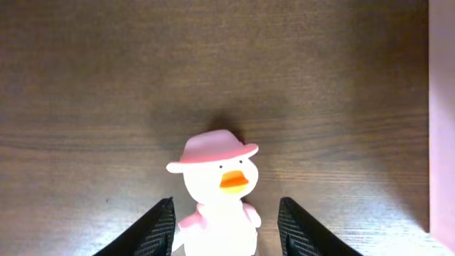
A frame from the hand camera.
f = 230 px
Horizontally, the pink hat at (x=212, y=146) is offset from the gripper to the left.
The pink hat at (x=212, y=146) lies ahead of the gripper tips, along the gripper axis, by 6.6 cm.
